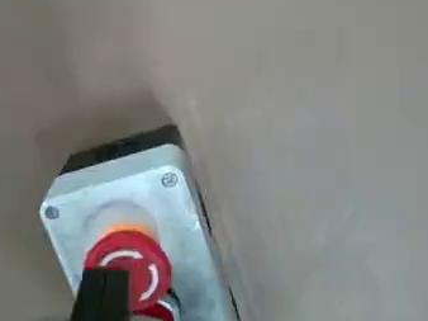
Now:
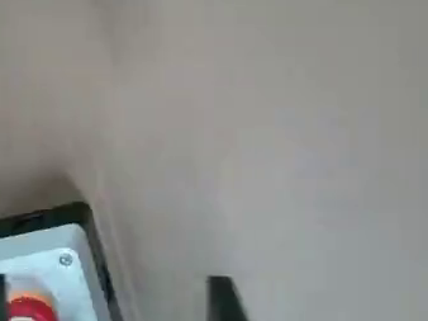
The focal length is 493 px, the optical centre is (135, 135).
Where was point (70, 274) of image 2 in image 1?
[174, 196]
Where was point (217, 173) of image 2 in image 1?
[327, 81]
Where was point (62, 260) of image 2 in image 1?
[164, 181]
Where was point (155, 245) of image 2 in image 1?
[256, 172]
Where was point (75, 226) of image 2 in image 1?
[172, 146]
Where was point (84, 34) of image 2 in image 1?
out of view
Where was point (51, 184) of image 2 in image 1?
[134, 109]
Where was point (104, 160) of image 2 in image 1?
[194, 75]
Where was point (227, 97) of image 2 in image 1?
out of view
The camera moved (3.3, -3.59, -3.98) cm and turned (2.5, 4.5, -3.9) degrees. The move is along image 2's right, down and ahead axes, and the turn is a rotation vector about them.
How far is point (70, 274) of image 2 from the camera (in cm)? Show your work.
Match in image 1: (174, 196)
Lens distortion: small
With the camera's turn undone = (174, 196) rotated by (-2.5, -4.5, 3.9) degrees = (130, 219)
Shift in x = 130 - 70 = 60 px
Pixels from centre = 130 - 135 = -5 px
Depth = (focal length × move right - pixels from centre × move ahead) / shift = (493 × 3.3 - (-5) × (-3.98)) / 60 = (1626.9 - 19.9) / 60 = 1607 / 60 = 26.8 cm
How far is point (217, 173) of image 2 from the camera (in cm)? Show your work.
Match in image 1: (327, 81)
Lens distortion: small
With the camera's turn undone = (327, 81) rotated by (-2.5, -4.5, 3.9) degrees = (286, 115)
Shift in x = 286 - 217 = 69 px
Pixels from centre = 286 - 135 = 151 px
Depth = (focal length × move right - pixels from centre × move ahead) / shift = (493 × 3.3 - 151 × (-3.98)) / 69 = (1626.9 - (-600.98)) / 69 = 2227.88 / 69 = 32.3 cm
